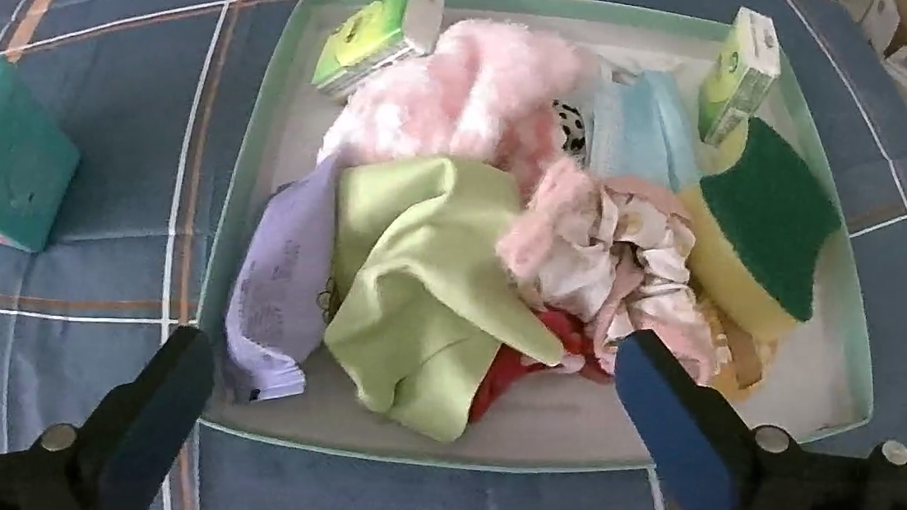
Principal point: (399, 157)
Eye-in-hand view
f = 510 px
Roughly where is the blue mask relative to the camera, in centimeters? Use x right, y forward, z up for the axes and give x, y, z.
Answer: (10.5, 21.2, 2.3)
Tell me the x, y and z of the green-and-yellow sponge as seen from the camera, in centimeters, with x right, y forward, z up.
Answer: (14.1, 16.5, -1.9)
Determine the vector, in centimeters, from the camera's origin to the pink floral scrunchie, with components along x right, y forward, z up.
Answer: (6.8, 16.2, -2.4)
